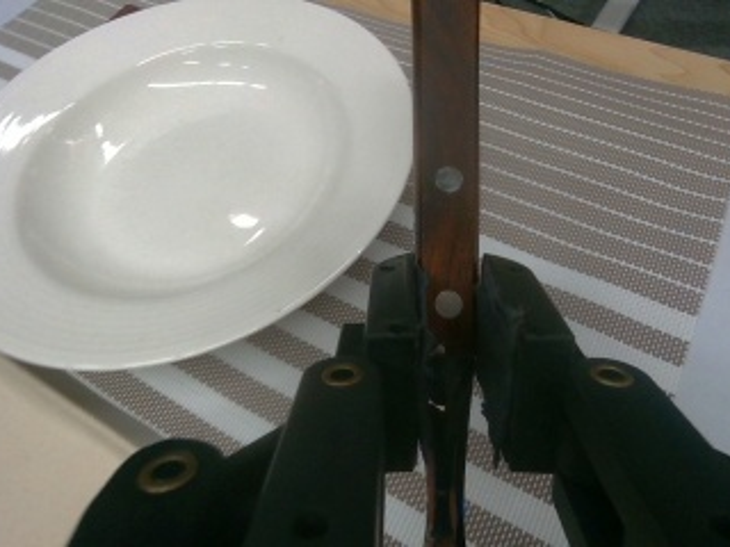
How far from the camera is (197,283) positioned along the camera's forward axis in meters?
0.211

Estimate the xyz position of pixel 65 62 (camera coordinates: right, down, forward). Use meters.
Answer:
(-0.156, -0.110, 0.268)

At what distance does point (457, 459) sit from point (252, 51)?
0.812 feet

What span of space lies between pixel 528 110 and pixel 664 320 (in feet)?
0.427

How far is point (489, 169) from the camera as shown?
0.239 m

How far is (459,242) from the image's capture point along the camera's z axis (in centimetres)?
8.8

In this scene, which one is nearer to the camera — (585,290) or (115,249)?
(585,290)

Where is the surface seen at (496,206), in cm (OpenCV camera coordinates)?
(6.1, -3.1, 22.7)

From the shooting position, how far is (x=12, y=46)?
0.340 m

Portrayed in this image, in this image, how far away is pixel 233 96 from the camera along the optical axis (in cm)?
27.1

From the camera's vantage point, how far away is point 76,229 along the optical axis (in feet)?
0.785

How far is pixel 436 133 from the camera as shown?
0.295ft

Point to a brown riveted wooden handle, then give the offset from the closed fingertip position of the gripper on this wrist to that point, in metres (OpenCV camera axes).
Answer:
(443,137), offset (-0.002, -0.031, -0.022)

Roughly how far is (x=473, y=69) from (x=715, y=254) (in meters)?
0.170

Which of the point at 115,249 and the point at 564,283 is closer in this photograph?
the point at 564,283

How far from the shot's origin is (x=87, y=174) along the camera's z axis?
256mm

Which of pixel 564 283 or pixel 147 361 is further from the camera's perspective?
pixel 564 283

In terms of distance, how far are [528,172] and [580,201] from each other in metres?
0.029
